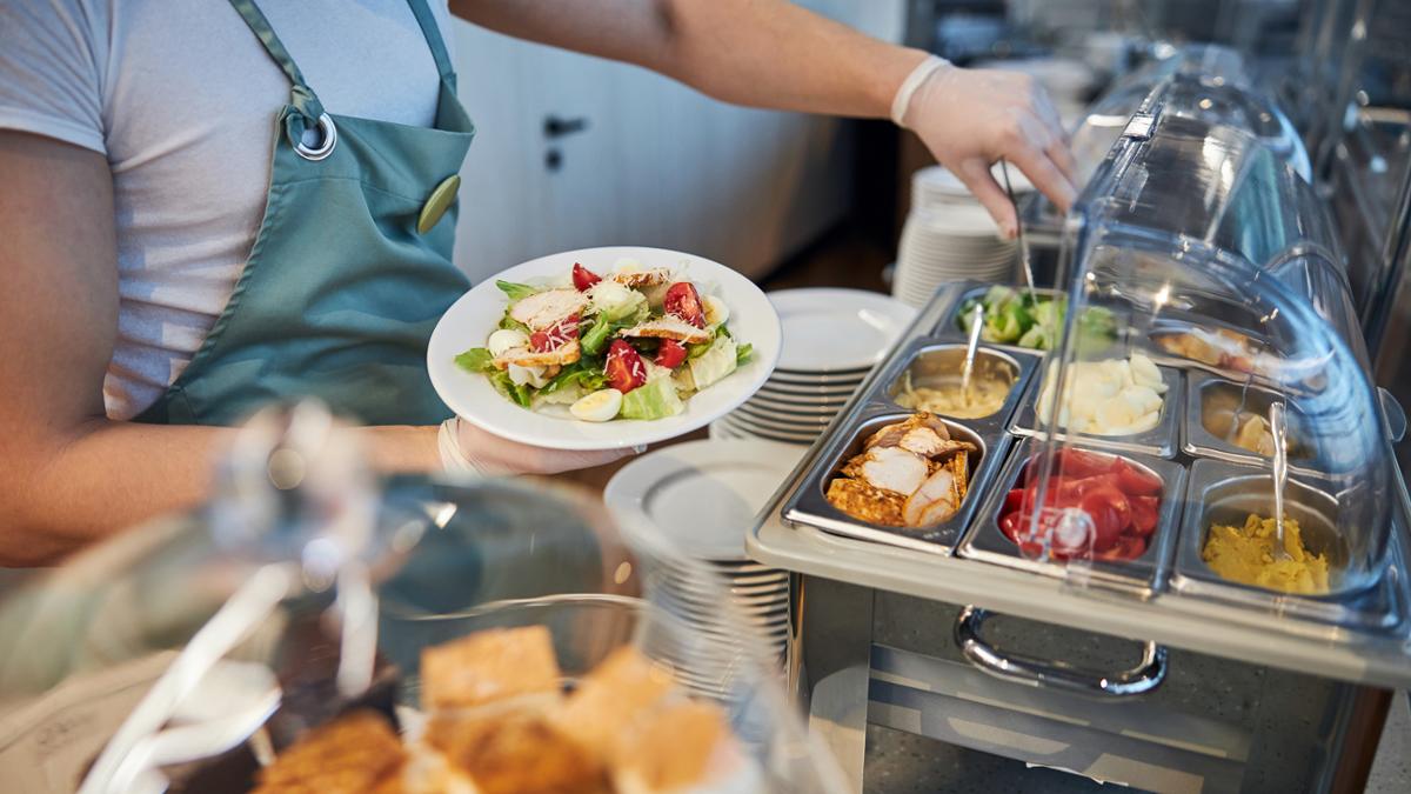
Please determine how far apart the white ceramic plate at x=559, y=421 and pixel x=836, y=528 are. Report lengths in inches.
9 inches

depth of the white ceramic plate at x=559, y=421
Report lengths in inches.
38 inches

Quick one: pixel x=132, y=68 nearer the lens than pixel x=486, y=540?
no

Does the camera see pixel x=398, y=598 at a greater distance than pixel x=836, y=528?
no

